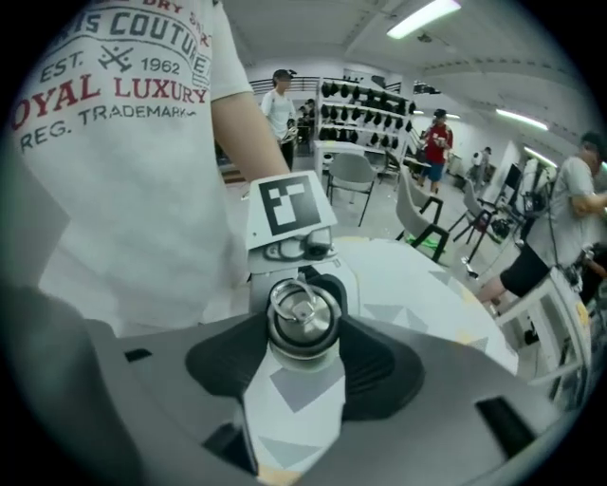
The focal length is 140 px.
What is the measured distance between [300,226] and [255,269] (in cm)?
6.5

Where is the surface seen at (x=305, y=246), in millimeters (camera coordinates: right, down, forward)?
(-1, 3, 139)

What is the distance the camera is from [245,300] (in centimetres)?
23.5

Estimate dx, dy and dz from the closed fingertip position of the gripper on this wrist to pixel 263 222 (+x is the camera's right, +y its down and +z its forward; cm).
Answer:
(-3.2, -7.2, 1.6)

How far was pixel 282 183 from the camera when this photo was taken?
12.6 cm

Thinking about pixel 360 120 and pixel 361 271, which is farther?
pixel 360 120

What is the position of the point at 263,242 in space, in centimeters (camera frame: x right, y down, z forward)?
(-3.9, -0.1, 12.3)

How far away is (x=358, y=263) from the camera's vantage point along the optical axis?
0.30 meters

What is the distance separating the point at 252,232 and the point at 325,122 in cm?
308.6

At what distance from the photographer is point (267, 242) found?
0.406 feet

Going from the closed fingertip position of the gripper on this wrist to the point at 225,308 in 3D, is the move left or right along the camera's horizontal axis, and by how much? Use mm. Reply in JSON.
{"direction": "left", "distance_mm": 139}

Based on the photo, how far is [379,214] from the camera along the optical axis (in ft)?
5.91

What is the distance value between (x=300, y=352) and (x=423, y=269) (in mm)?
335

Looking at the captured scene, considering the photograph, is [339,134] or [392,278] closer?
[392,278]

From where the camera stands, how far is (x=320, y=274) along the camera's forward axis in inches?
6.07

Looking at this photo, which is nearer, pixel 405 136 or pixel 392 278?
pixel 392 278

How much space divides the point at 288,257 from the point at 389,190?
2.99 meters

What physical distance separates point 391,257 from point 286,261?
0.27 m

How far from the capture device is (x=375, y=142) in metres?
2.35

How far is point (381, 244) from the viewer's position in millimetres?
340

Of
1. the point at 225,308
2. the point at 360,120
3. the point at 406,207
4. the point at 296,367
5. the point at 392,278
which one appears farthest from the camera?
the point at 360,120

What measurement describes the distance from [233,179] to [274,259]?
310.9 centimetres

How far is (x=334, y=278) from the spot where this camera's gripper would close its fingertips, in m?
0.06

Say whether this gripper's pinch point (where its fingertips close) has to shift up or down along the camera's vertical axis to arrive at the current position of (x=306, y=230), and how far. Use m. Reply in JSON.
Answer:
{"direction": "up", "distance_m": 0.066}

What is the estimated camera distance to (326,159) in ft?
8.68

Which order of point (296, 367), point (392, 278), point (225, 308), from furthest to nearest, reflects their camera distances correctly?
1. point (392, 278)
2. point (225, 308)
3. point (296, 367)

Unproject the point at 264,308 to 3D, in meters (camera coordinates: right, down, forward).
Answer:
(-0.044, 0.068, 0.137)
